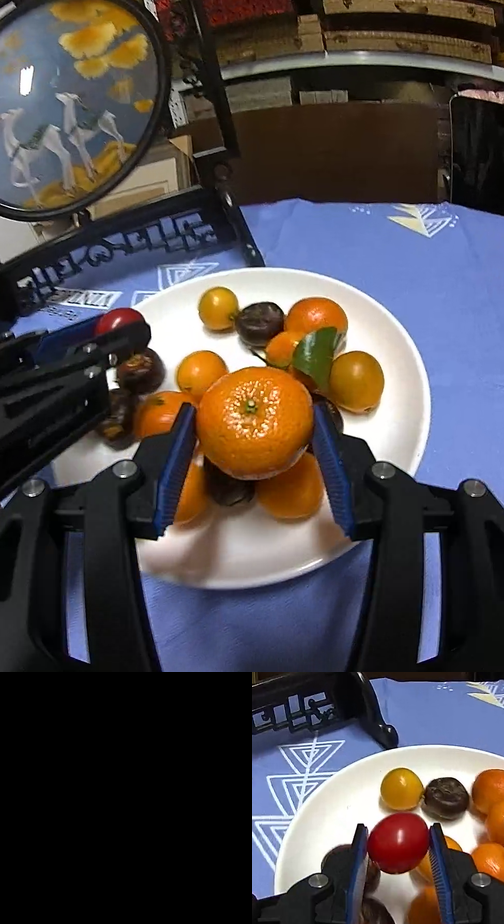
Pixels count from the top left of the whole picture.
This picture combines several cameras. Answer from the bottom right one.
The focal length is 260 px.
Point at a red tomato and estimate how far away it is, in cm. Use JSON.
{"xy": [399, 843], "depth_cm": 10.8}
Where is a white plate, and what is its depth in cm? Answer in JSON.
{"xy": [337, 786], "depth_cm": 21.5}
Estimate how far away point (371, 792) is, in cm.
23.2
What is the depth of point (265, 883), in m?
0.169
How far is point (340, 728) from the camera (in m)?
0.345
